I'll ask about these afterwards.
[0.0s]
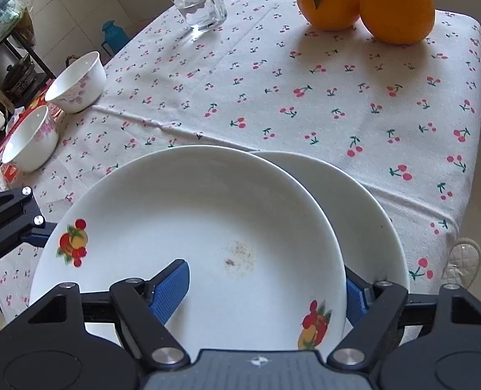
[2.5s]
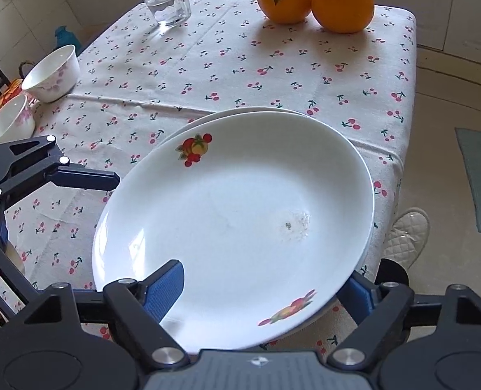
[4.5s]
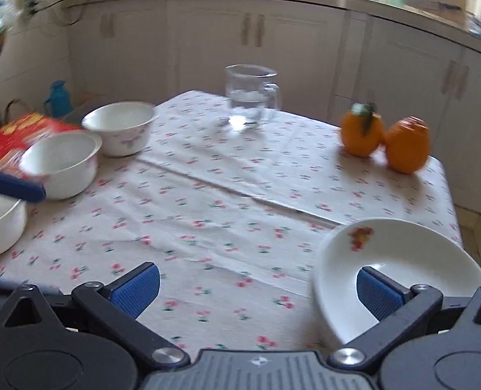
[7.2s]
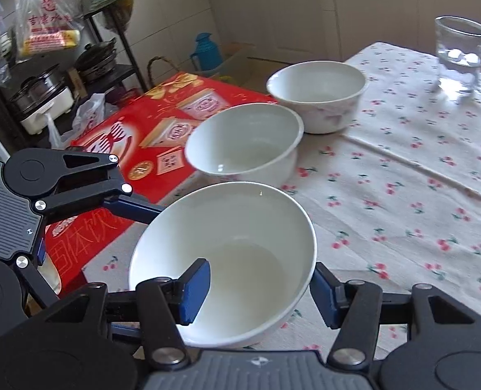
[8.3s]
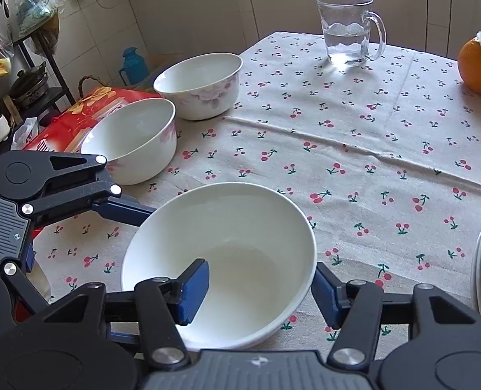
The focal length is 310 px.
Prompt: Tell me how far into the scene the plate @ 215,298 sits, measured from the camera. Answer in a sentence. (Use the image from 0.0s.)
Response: That's 151 mm.

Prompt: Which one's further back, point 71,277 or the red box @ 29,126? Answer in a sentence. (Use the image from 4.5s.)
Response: It would be the red box @ 29,126.

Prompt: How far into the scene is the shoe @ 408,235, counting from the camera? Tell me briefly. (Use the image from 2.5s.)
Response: Around 578 mm.

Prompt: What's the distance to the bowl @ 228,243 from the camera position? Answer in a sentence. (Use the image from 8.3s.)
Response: Its depth is about 187 mm.

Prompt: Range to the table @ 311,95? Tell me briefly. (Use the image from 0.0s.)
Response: 263 mm or so.

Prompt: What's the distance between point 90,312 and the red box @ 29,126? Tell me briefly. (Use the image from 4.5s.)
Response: approx 666 mm

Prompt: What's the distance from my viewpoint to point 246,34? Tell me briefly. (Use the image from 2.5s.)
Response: 377 mm from the camera.

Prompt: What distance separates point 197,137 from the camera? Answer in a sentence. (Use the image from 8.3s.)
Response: I'd say 340 mm.

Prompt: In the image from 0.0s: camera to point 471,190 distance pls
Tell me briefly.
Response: Depth: 645 mm.

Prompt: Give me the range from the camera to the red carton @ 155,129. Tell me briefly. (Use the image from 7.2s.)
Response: Roughly 487 mm.

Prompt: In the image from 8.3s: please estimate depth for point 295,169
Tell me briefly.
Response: Maybe 274 mm.

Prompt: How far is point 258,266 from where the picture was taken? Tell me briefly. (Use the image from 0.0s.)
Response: 152 mm, roughly.

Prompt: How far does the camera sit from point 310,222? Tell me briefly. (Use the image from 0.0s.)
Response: About 133 mm.

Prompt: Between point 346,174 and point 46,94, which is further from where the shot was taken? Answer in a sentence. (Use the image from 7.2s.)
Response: That would be point 46,94.

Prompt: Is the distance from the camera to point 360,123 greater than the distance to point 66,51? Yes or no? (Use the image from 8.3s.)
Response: No

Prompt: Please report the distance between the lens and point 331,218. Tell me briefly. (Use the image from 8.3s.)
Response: Looks like 228 mm.

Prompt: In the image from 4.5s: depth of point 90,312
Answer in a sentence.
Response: The depth is 77 mm.

